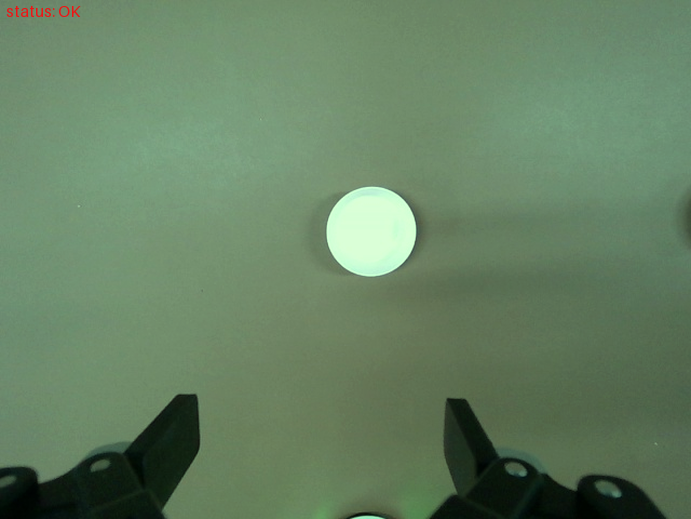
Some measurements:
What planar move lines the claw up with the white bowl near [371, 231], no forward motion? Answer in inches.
1.7 inches to the right; 2.7 inches up
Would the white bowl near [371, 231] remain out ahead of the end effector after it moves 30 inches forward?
no
